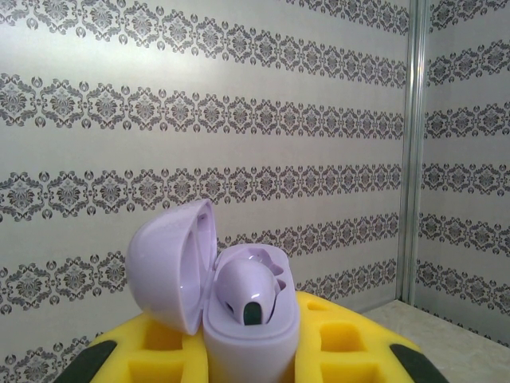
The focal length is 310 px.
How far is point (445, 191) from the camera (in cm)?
79.5
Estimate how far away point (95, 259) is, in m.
0.504
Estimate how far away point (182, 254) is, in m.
0.063
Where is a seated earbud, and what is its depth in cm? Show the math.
Position in the image: (247, 286)
Opposite edges: (236, 320), (256, 261)
Size in pixels = sqrt((256 - 236)^2 + (320 - 261)^2) = 62 px
Physical size: about 1.3 cm
Depth = focal length * physical size / size in pixels = 310 * 1.3 / 62 = 6.5 cm
